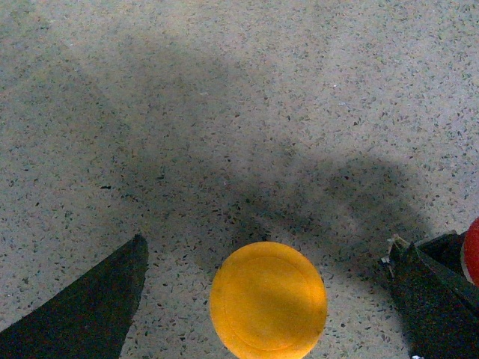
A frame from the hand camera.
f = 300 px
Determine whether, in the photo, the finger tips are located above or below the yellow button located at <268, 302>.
above
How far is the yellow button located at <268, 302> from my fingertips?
1.9 centimeters
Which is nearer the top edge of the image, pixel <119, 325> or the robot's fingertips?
the robot's fingertips
